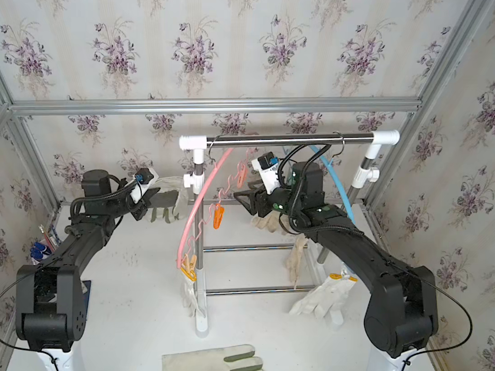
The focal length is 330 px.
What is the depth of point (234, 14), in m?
0.823
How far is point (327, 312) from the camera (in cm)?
88.9
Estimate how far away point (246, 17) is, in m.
0.831
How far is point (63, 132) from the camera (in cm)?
105.4
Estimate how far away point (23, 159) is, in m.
1.068
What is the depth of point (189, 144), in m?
0.649
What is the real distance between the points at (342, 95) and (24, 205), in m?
1.052
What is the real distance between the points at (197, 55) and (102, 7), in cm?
25.6
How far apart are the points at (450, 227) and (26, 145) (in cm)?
126.7
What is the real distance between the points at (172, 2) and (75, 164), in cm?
59.9
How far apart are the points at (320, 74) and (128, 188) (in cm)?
62.8
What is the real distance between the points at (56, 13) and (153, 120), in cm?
35.7
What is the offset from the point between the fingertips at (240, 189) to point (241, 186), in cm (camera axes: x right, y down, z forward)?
0.4, -1.1, 1.6
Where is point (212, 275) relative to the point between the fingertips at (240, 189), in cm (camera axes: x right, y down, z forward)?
-7.2, 24.6, 12.3
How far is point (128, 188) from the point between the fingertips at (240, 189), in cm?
29.1
